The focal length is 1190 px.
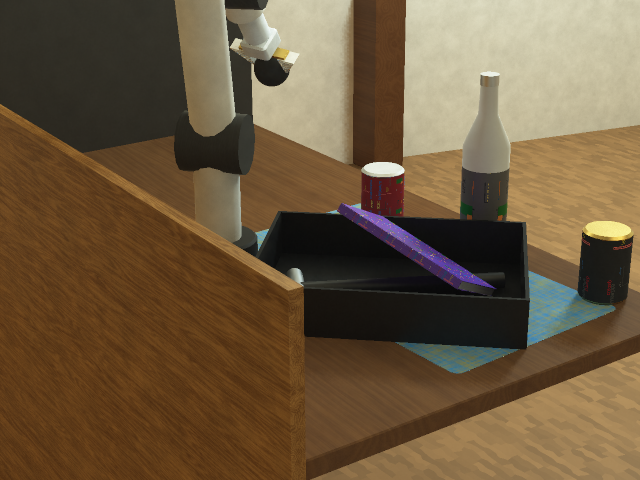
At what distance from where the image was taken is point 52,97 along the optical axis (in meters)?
2.412

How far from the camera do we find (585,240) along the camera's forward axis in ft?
5.769

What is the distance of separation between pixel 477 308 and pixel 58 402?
78.4 cm

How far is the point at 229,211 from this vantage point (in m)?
1.900

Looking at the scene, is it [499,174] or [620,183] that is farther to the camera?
[620,183]

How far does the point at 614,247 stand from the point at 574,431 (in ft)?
3.464

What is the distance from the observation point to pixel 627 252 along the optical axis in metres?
1.748

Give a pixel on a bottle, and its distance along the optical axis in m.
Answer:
[486, 159], 1.873 m

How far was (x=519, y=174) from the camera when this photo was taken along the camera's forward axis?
437.1 centimetres

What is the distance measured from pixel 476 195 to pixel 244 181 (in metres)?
0.575

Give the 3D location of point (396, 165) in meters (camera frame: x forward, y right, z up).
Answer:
(2.047, 0.132, 0.128)

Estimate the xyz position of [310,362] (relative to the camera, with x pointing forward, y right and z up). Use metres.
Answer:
(1.612, -0.013, -0.166)

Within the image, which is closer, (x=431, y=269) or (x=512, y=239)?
(x=431, y=269)

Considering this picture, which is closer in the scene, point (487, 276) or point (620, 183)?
point (487, 276)

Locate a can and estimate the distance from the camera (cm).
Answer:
(605, 262), 174.5 cm

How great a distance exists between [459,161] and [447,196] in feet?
1.316

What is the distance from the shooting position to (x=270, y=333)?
1.332 meters

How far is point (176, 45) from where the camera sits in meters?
2.537

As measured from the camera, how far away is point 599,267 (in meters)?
1.751
